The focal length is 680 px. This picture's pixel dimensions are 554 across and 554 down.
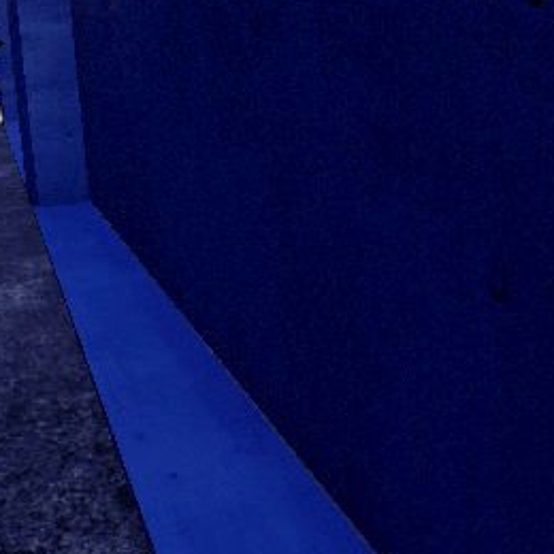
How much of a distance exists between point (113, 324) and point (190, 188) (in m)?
0.83

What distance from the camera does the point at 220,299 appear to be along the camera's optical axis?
8.87ft

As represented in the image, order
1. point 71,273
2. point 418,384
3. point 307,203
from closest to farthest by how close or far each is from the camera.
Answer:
point 418,384, point 307,203, point 71,273

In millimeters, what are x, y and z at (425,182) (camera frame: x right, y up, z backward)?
(272, 191, -1349)

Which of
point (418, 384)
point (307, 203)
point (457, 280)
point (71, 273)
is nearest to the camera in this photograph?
point (457, 280)

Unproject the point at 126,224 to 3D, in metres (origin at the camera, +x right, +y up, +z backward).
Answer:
(-0.98, 0.35, -4.34)

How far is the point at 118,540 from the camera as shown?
6.48ft

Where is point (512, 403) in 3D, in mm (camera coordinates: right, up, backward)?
(374, -191, -1278)

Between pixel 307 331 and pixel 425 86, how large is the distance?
2.91 feet

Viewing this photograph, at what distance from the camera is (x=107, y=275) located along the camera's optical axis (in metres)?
3.92

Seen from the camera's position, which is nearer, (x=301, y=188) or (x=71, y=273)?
(x=301, y=188)

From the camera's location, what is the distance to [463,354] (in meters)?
1.37

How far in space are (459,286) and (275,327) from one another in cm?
95

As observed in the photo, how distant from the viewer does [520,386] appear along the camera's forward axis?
4.09ft

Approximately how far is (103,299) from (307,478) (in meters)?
1.77

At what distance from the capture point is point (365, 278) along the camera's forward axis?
5.37 ft

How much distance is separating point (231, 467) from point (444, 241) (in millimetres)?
1165

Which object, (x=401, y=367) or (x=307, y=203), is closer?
(x=401, y=367)

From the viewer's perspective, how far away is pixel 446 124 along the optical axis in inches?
49.3

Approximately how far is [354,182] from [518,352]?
1.74 ft

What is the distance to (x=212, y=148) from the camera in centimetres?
248

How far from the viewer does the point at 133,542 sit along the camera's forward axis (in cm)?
197
